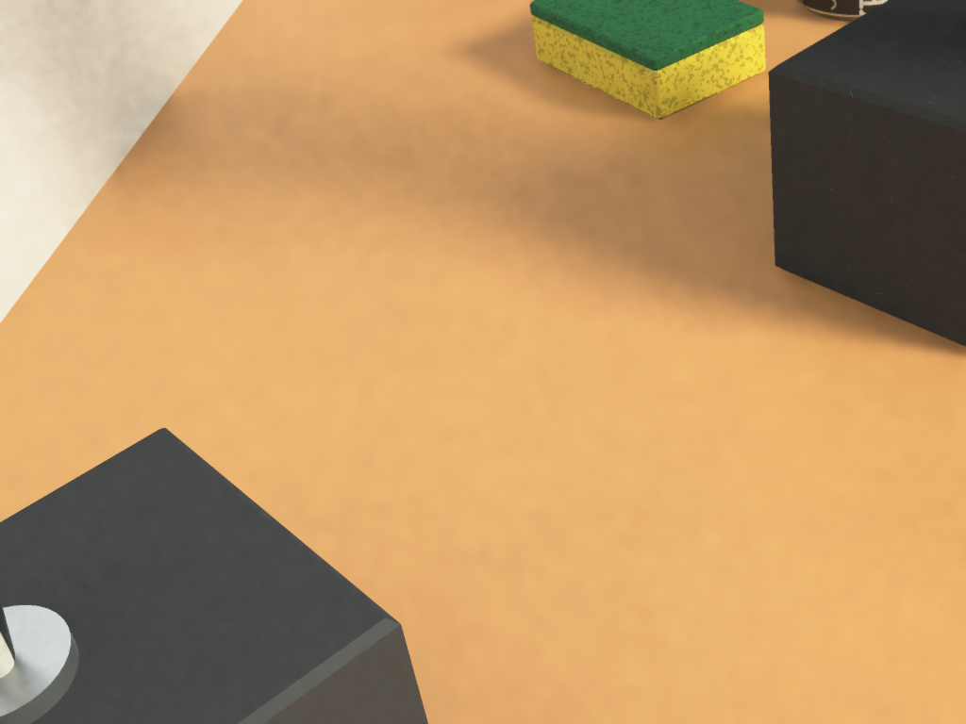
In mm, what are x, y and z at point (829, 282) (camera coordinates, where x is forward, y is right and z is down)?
(452, 112, -26)

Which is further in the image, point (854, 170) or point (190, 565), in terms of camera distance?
point (854, 170)

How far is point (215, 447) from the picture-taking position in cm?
43.9

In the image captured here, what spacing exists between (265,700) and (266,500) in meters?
0.157

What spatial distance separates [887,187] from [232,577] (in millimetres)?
232

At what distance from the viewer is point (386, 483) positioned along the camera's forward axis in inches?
16.25

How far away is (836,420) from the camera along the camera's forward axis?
404 mm

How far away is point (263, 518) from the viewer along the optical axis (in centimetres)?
30.3

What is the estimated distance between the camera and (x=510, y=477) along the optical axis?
1.333 feet

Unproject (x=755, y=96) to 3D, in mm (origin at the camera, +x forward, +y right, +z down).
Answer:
(571, 112, -109)

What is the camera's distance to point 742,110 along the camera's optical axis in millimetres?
563

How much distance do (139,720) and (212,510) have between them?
57 mm

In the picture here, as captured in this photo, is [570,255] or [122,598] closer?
[122,598]

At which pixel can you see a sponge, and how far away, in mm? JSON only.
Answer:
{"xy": [652, 47], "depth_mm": 557}

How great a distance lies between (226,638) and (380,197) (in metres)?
0.301

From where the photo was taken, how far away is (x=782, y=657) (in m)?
0.338

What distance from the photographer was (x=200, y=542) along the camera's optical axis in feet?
0.983

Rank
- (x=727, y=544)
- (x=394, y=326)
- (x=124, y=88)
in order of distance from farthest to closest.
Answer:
(x=124, y=88)
(x=394, y=326)
(x=727, y=544)
